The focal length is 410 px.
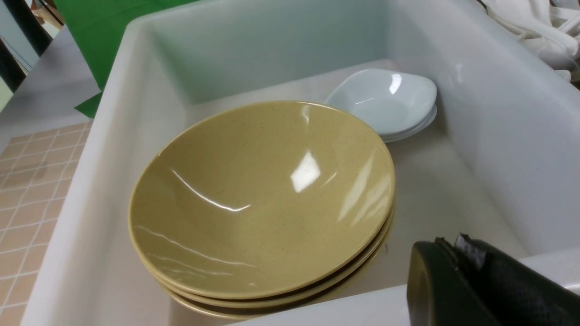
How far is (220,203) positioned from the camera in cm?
40.9

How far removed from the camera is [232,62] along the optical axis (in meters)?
0.62

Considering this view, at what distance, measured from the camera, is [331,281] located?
27.5cm

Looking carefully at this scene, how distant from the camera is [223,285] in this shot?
32.3 cm

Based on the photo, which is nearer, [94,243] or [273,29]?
[94,243]

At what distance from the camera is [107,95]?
0.44 m

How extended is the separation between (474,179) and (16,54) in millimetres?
1145

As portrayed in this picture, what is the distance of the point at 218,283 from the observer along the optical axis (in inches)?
12.81

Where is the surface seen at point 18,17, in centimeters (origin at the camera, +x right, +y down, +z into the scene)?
(-69.5, -38.3, 104.0)

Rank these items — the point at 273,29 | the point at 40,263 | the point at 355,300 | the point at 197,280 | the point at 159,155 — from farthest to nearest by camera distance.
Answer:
1. the point at 273,29
2. the point at 40,263
3. the point at 159,155
4. the point at 197,280
5. the point at 355,300

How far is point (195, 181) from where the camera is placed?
1.311 feet

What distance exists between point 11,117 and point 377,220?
75.5 cm

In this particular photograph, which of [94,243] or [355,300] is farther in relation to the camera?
[94,243]

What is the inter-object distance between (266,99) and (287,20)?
11.9 centimetres

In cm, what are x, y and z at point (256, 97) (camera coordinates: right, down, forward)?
(-5.6, -11.1, 64.1)

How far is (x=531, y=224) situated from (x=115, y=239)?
1.166 ft

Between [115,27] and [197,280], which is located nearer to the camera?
[197,280]

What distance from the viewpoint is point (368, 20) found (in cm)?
60.7

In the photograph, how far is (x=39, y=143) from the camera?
670 mm

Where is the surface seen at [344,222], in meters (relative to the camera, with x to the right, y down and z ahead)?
(0.046, 0.049, 0.362)

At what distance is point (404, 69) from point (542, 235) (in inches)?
12.52

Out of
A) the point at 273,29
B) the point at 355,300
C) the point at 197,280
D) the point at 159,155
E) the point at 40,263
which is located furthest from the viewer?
the point at 273,29

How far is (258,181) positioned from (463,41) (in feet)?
0.83
